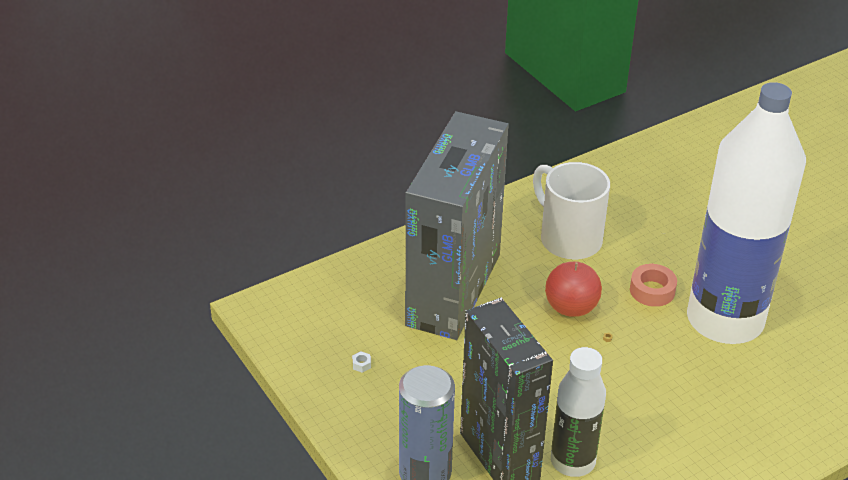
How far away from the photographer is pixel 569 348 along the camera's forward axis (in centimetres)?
148.9

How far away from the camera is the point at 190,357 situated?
7.888ft

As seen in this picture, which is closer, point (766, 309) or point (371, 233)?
point (766, 309)

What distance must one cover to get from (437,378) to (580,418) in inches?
5.76

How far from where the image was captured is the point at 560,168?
5.228 feet

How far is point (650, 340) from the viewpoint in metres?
1.500

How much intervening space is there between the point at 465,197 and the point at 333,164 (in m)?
1.473

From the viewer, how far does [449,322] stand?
1.482 m

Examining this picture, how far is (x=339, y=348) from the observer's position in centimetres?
148.5

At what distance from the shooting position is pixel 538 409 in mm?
1267

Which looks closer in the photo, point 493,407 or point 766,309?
point 493,407

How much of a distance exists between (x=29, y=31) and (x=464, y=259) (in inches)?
82.05

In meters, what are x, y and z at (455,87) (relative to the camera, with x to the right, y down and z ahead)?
(0.071, -0.345, 3.044)

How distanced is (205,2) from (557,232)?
194.4cm

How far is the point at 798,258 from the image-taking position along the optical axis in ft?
5.268

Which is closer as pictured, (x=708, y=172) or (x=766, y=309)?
(x=766, y=309)

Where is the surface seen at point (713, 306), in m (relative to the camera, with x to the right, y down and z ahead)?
(0.317, 0.073, 1.473)
